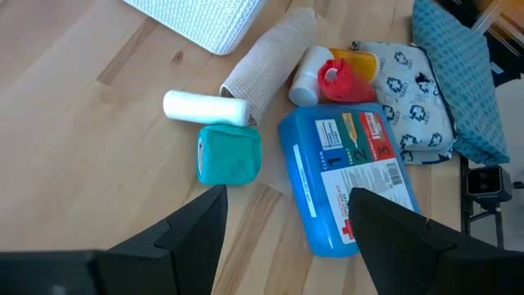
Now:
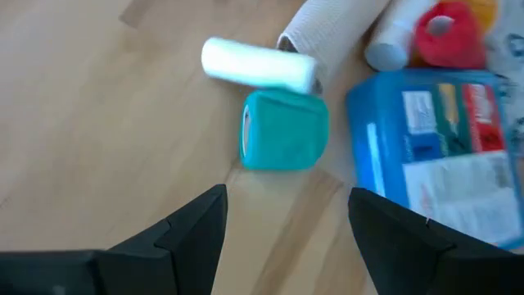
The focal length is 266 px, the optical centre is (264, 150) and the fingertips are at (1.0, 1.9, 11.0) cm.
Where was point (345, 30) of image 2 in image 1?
[269, 80]
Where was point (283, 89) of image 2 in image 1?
[225, 124]
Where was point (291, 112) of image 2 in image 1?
[232, 139]
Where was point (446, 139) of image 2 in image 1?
[352, 152]
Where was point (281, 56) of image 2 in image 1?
[222, 100]
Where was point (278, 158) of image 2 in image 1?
[226, 176]
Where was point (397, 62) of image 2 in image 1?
[311, 100]
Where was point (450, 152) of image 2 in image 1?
[355, 161]
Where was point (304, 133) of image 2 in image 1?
[243, 154]
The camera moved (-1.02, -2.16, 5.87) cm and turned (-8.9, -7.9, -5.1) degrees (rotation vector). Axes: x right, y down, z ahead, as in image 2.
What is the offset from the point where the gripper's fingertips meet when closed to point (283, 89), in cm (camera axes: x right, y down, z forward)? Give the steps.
Match in image 1: (225, 124)
Lens distortion: small
Corrected for the turn = (225, 124) rotated by (8.9, 7.9, 5.1) degrees = (266, 80)
Shift in x = 266 - 283 = -17 px
Pixels from centre = 266 - 264 = 2 px
Depth = (focal length * move right - pixels from centre * move ahead) / shift = (266 * (-1.02) - 2 * 5.87) / (-17) = (-271.32 - 11.74) / (-17) = -283.06 / (-17) = 16.7 cm
Right of the camera = (x - centre x) * depth / focal length = (283 - 264) * 16.7 / 266 = 1.2 cm
Down from the camera = (y - centre y) * depth / focal length = (89 - 150) * 16.7 / 266 = -3.8 cm
From the fingertips = (right, down, depth) - fingertips = (1.2, -3.8, 16.7) - (1.0, 1.9, 11.0) = (0.2, -5.7, 5.7) cm
Between the fingers? no
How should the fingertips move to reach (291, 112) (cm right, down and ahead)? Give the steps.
Match in image 1: (232, 139)
Lens distortion: small
Corrected for the turn = (232, 139) rotated by (8.9, 7.9, 5.1) degrees = (272, 96)
Shift in x = 272 - 291 = -19 px
Pixels from centre = 272 - 264 = 8 px
Depth = (focal length * move right - pixels from centre * move ahead) / shift = (266 * (-1.02) - 8 * 5.87) / (-19) = (-271.32 - 46.96) / (-19) = -318.28 / (-19) = 16.8 cm
Right of the camera = (x - centre x) * depth / focal length = (291 - 264) * 16.8 / 266 = 1.7 cm
Down from the camera = (y - centre y) * depth / focal length = (112 - 150) * 16.8 / 266 = -2.4 cm
From the fingertips = (right, down, depth) - fingertips = (1.7, -2.4, 16.8) - (1.0, 1.9, 11.0) = (0.7, -4.3, 5.8) cm
Between the fingers? no
